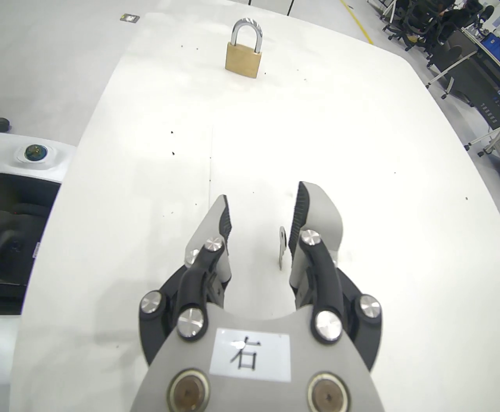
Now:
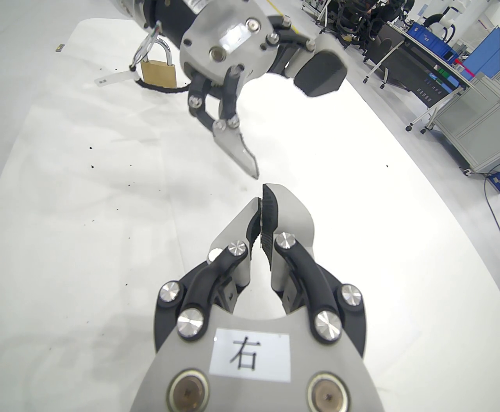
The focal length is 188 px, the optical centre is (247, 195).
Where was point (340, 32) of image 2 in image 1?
[406, 31]
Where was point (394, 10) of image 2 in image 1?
[470, 16]
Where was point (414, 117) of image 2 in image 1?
[473, 136]
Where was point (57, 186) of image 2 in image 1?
[132, 170]
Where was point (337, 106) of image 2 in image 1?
[418, 119]
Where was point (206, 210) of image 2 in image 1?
[281, 221]
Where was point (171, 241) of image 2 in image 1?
[244, 250]
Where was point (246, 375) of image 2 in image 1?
on the gripper
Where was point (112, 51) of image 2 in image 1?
[188, 28]
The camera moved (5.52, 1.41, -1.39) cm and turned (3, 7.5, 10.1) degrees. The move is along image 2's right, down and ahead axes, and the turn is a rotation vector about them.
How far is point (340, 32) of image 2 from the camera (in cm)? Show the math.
Match in image 1: (406, 31)
Lens distortion: too large to triangulate
Estimated depth ≈ 339.9 cm
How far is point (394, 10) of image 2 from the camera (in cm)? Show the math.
Match in image 1: (470, 16)
Lens distortion: too large to triangulate
Estimated depth ≈ 310.2 cm
